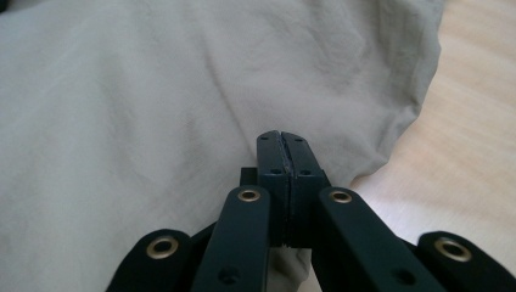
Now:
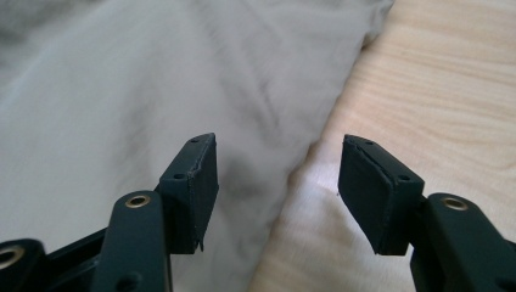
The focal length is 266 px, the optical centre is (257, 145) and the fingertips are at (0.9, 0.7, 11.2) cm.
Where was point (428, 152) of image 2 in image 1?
[510, 207]
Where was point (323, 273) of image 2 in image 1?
out of view
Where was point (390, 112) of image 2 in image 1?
[465, 150]
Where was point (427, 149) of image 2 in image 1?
[508, 201]
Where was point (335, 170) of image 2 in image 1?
[404, 210]
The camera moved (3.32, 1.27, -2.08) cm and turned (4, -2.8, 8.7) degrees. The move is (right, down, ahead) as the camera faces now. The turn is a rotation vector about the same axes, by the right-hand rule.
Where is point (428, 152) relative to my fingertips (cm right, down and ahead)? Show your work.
In image 1: (510, 207)
Lens distortion: small
Corrected for the turn = (510, 207) rotated by (-4, 2.8, -8.7) degrees = (548, 188)
Shift in x = 548 - 428 = 120 px
Pixels from centre = 548 - 257 = 291 px
Depth = (focal length * move right - pixels from centre * move ahead) / shift = (266 * 3.32 - 291 * (-2.08)) / 120 = (883.12 - (-605.28)) / 120 = 1488.4 / 120 = 12.4 cm
Right of the camera = (x - centre x) * depth / focal length = (428 - 257) * 12.4 / 266 = 8.0 cm
Down from the camera = (y - centre y) * depth / focal length = (152 - 145) * 12.4 / 266 = 0.3 cm
Offset = (right, down, depth) - fingertips = (8.0, 0.3, 12.4) - (0.9, 0.7, 11.2) = (7.1, -0.4, 1.2) cm
Would the fingertips close on that exact spot? no
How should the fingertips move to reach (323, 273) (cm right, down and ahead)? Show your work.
In image 1: out of view, so can't triangulate
Depth ~ 10.4 cm
Right of the camera = (x - centre x) * depth / focal length = (323 - 257) * 10.4 / 266 = 2.6 cm
Down from the camera = (y - centre y) * depth / focal length = (273 - 145) * 10.4 / 266 = 5.0 cm
Offset = (right, down, depth) - fingertips = (2.6, 5.0, 10.4) - (0.9, 0.7, 11.2) = (1.7, 4.3, -0.8) cm
Would the fingertips close on that exact spot? no
